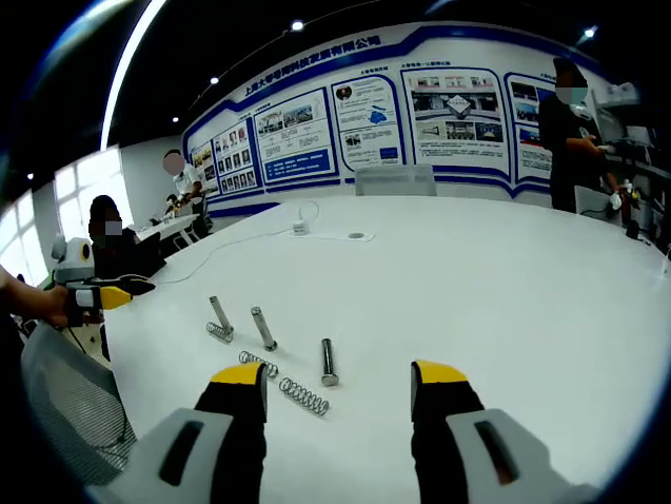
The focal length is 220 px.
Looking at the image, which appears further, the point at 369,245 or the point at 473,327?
the point at 369,245

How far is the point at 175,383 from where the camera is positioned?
0.186m

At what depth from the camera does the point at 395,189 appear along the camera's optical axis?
1.103 metres

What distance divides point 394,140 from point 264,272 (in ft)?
6.535

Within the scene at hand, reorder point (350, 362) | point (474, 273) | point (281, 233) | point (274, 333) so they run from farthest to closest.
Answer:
point (281, 233) → point (474, 273) → point (274, 333) → point (350, 362)

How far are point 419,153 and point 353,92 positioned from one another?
94.0 cm

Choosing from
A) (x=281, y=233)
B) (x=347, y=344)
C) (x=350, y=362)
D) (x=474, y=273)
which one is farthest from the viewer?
(x=281, y=233)

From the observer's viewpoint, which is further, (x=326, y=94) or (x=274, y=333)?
(x=326, y=94)

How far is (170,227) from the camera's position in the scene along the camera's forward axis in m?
1.731

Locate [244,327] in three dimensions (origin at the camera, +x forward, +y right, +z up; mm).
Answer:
(287, -131, -107)

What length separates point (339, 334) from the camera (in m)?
0.255

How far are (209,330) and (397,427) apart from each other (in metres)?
0.279

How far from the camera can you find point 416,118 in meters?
1.717

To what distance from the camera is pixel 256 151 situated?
2737 mm

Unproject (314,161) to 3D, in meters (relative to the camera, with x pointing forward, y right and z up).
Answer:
(2.434, -0.247, 1.050)

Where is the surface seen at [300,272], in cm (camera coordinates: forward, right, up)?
(42.2, -6.7, -3.9)

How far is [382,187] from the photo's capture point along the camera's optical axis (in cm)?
111.8

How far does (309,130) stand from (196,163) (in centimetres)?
278.0

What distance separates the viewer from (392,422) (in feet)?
0.462

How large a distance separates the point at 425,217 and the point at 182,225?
2186 mm

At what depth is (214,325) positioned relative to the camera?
0.282m

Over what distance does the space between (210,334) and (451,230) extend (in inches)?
22.55

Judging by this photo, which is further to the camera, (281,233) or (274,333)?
(281,233)
